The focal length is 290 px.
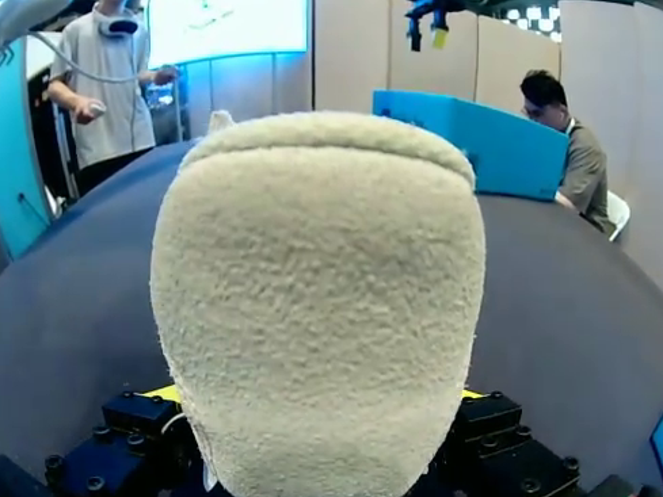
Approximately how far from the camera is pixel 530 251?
0.860ft

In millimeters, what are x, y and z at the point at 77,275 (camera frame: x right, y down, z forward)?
(-245, 19, 196)

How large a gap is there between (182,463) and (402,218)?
0.090m

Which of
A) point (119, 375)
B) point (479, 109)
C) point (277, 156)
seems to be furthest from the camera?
point (479, 109)

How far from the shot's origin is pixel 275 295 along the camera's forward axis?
1.84 inches

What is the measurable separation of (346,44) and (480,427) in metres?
2.115

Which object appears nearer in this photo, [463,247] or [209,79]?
[463,247]

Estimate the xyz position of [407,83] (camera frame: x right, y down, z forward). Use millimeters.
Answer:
(587, -1267, 1865)

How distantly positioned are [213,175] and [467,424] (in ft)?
0.279

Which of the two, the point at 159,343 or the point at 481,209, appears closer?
the point at 159,343

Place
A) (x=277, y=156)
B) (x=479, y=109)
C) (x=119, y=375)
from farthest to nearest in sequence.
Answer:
1. (x=479, y=109)
2. (x=119, y=375)
3. (x=277, y=156)

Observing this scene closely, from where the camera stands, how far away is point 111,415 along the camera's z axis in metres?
0.052

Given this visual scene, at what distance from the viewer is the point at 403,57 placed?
69.16 inches

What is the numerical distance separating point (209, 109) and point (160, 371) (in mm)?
2079

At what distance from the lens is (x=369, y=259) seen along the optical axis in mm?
47

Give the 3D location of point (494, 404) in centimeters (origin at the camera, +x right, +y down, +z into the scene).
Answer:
(5.1, 4.6, 6.7)

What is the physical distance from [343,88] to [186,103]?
1.120m

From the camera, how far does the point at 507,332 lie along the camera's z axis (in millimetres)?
162

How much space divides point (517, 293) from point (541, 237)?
160 millimetres

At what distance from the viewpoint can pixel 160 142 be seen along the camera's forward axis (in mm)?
1745

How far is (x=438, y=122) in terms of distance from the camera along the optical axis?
14.84 inches

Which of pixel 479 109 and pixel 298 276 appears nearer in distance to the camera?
pixel 298 276

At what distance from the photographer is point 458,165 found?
0.164ft
